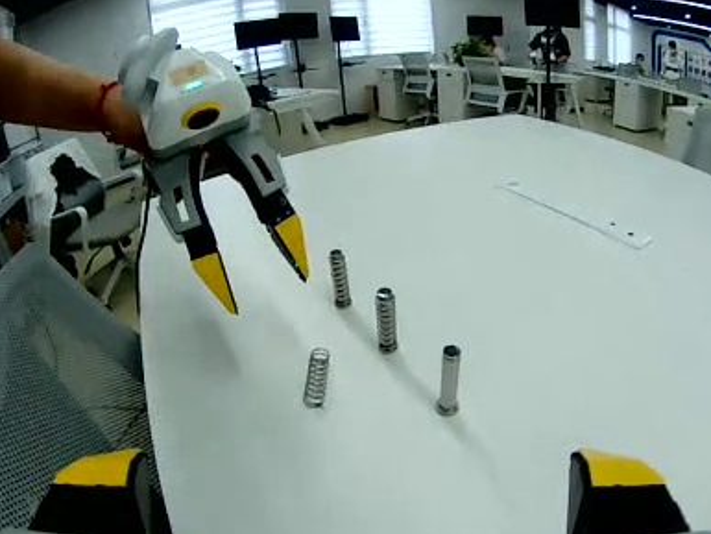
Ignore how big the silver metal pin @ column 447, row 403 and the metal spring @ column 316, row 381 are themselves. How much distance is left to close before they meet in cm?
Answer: 8.4 centimetres
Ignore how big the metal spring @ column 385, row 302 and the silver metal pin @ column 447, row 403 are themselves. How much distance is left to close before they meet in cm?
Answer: 7.0 centimetres
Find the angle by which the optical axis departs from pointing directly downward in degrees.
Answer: 59°
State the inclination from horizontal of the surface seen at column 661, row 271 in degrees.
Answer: 0°
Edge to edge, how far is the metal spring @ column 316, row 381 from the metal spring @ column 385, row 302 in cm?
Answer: 4.3 centimetres
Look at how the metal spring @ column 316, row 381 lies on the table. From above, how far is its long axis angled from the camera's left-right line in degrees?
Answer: 89°
